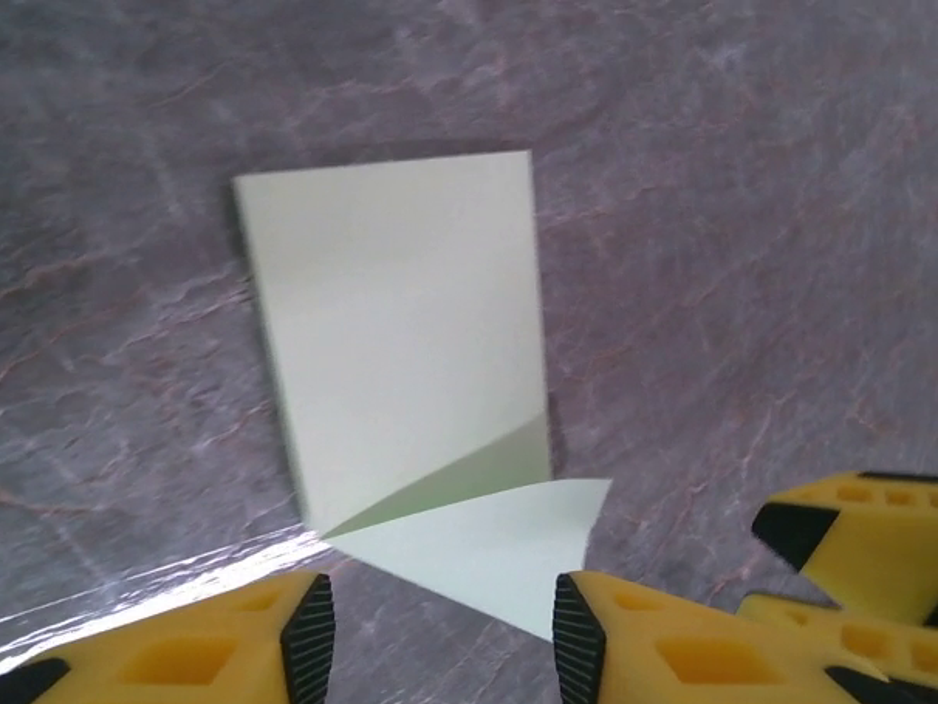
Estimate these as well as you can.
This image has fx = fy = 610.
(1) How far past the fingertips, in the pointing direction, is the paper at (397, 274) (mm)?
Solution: Around 104 mm forward.
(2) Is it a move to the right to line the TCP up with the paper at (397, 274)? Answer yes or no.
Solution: no
